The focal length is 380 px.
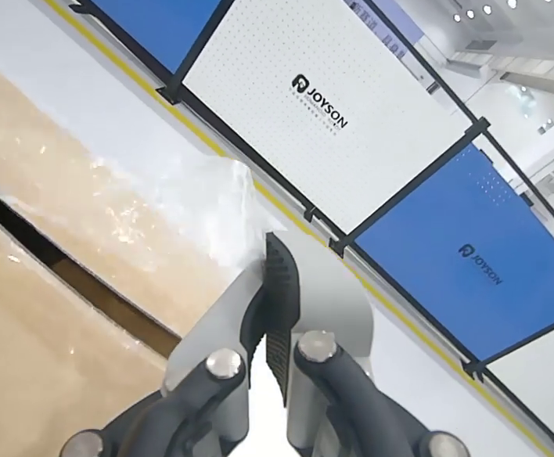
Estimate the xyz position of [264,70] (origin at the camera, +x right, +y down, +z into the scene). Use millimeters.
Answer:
(-89, -908, 2252)

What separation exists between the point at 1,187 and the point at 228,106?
2295 mm

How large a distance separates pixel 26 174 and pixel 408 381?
2.180 meters

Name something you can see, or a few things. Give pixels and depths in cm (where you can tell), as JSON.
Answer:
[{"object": "clear tape", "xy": [168, 196]}, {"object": "straight wall panels", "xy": [332, 111], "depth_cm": 226.3}]

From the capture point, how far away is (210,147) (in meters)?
2.176

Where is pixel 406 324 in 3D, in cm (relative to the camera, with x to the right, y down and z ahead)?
(82.9, 65.3, 242.3)

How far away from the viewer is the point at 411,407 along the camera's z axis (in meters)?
1.877

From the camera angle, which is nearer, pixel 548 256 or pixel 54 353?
pixel 54 353

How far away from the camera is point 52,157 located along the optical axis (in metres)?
0.255

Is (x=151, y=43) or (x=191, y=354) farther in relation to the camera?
(x=151, y=43)

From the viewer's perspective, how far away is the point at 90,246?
0.757 ft

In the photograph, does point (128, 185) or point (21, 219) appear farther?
point (128, 185)

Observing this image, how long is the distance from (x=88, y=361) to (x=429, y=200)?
7.882 ft

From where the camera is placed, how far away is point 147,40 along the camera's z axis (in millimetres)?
2215

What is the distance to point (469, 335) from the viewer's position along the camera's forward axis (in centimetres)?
269.1

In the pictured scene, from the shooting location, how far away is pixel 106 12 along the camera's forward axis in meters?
2.190

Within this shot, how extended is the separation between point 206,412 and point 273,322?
0.117 feet

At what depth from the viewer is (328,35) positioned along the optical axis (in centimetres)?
209.8
